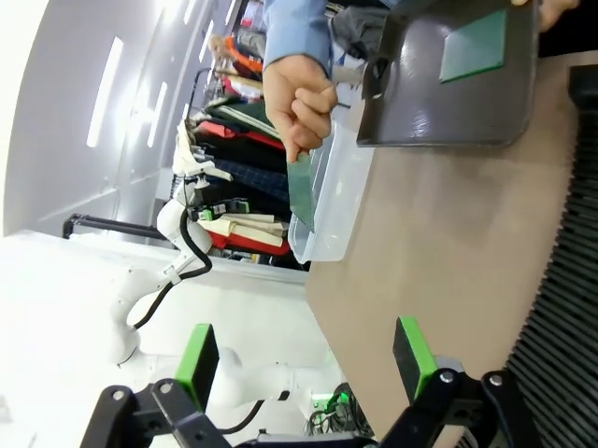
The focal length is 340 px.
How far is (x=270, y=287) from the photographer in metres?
2.122

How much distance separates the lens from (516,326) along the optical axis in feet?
0.937

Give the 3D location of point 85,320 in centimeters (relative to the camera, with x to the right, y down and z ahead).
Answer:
(-135.5, 56.7, 178.1)

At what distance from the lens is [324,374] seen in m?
0.942

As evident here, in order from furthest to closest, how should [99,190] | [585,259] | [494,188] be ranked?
1. [99,190]
2. [494,188]
3. [585,259]

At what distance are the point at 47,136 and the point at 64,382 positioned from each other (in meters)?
1.795

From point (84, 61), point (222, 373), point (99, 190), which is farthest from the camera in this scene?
point (99, 190)

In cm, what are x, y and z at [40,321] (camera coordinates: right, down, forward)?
(-173.8, 60.7, 172.5)

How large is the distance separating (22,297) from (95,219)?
2.530ft

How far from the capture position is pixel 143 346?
1.910 meters

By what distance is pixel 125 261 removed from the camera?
1.854 metres

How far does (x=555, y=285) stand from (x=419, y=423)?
0.826ft

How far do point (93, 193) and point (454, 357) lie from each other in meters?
3.752

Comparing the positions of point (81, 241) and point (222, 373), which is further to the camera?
point (81, 241)

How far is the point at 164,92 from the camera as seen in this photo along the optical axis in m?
5.059

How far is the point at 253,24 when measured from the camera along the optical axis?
23.240 feet

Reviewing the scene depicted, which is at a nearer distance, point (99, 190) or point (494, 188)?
point (494, 188)

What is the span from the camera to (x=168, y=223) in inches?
34.79

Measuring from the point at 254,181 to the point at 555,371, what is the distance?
5.825 ft

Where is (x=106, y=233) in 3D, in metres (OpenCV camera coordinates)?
(-1.423, 0.019, 2.213)

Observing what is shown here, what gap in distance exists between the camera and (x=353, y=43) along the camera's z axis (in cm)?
168.0

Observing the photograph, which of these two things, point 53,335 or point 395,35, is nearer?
point 395,35

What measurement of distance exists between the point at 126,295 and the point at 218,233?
1.142 metres
